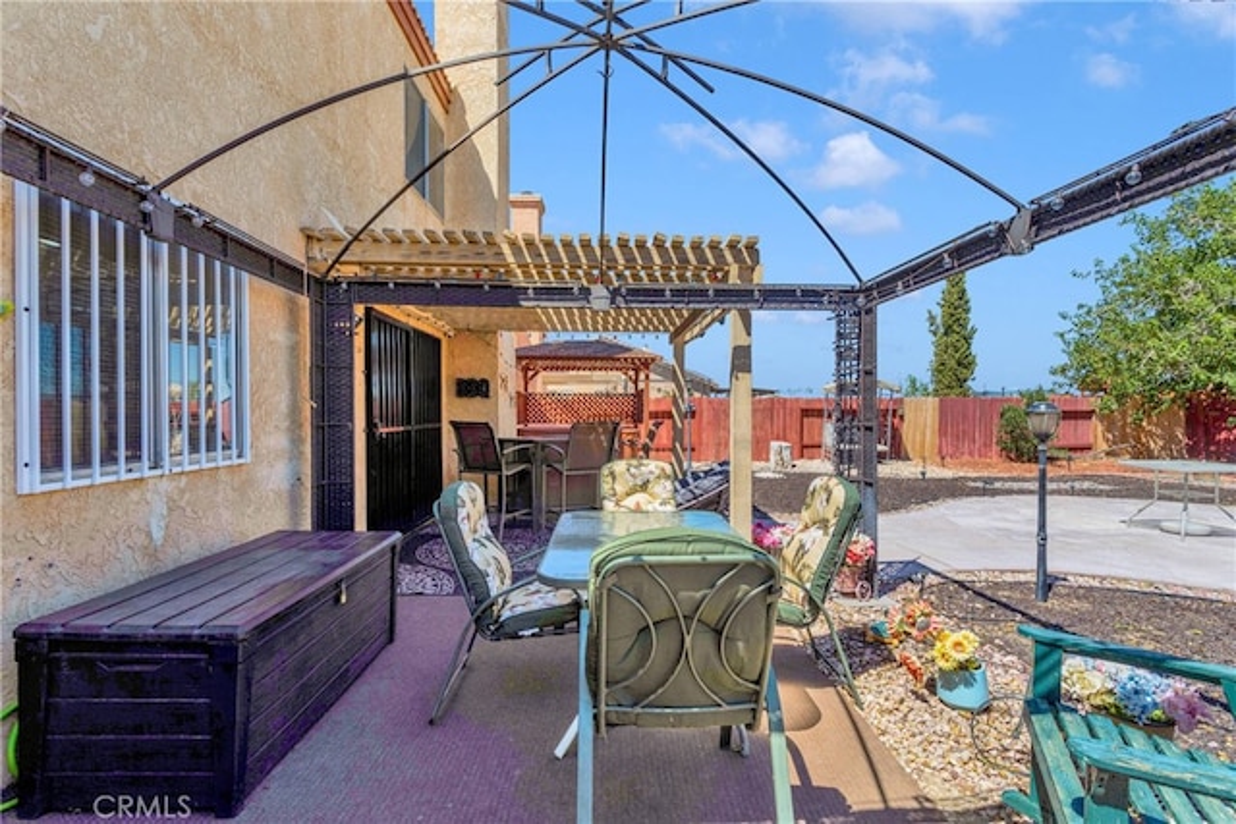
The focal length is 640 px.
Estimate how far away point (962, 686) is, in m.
3.01
